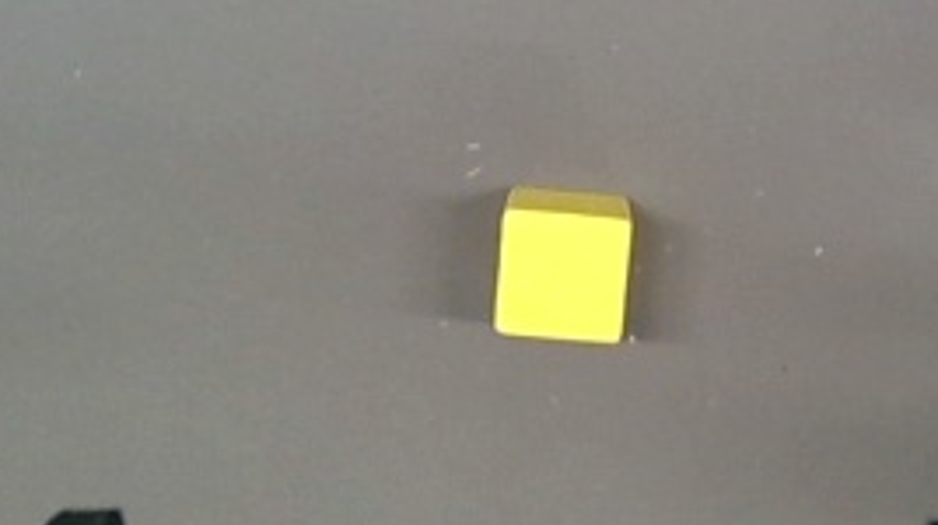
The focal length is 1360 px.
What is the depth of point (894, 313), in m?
0.577
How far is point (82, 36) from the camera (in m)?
0.563
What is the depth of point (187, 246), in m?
0.572
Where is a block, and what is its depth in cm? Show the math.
Pixel: (561, 264)
Endpoints: (494, 261), (631, 271)
Apparent size = sqrt((631 - 494)^2 + (271 - 261)^2) = 137 px
Real size ≈ 5.3 cm
Depth = focal length * real size / apparent size = 1360 * 5.3 / 137 = 52.6 cm
